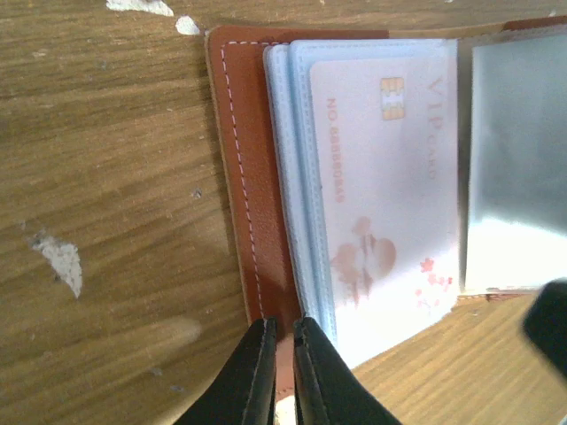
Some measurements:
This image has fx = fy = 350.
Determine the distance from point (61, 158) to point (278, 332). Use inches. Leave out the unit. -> 2.7
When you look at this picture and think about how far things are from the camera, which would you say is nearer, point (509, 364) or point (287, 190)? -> point (287, 190)
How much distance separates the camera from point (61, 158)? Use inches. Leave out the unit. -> 2.8
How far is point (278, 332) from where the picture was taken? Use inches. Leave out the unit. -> 3.8
